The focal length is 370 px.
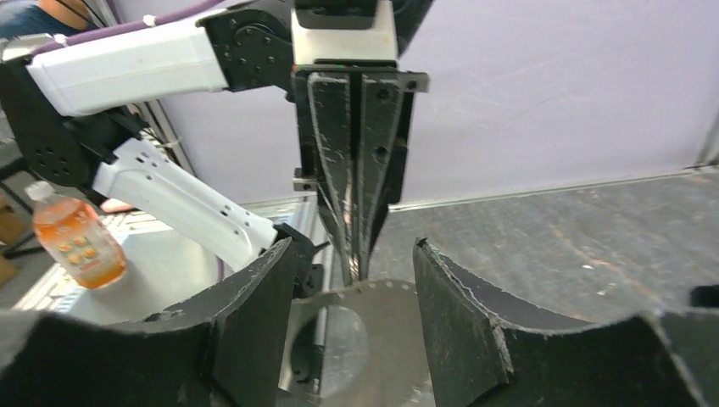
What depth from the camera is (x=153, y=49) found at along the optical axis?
289mm

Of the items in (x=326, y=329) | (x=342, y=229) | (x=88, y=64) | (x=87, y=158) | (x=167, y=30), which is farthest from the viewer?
(x=326, y=329)

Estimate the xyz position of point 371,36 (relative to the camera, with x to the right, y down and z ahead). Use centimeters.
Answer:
(0.8, -9.3, 20.3)

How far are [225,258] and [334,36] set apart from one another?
0.314 m

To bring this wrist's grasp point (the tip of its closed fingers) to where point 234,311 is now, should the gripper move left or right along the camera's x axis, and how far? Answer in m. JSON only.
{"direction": "left", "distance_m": 0.024}

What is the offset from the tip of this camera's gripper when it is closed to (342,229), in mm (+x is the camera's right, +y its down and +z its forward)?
(-7, -3, 58)

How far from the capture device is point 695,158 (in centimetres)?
70.6

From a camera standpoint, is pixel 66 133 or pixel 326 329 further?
pixel 326 329

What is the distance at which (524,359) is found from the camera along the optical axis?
0.052m

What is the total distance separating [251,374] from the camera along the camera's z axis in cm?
8.8

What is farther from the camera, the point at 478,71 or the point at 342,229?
the point at 478,71

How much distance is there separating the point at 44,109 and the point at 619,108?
82.3 cm

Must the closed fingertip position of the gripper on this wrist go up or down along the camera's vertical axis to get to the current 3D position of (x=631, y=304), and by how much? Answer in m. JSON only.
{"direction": "down", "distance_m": 0.112}

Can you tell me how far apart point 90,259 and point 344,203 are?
0.615 metres

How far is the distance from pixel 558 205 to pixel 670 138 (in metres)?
0.274

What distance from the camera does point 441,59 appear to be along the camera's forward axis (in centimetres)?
61.2

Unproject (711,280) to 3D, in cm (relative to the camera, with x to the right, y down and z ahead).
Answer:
(46.1, 9.8, 47.5)

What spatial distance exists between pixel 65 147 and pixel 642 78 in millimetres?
826

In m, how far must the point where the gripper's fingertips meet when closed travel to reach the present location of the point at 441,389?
0.064

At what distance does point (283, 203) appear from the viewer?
2.567 feet

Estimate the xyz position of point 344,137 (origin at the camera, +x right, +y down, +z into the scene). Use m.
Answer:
(-0.007, -0.037, 0.205)

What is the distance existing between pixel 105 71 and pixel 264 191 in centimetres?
48.4

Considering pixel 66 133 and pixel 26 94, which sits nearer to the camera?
pixel 26 94

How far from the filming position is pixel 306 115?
0.216 meters

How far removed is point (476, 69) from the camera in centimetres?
62.0

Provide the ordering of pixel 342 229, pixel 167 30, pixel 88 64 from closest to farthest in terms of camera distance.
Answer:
pixel 342 229 → pixel 167 30 → pixel 88 64

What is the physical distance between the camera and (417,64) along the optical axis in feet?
2.027
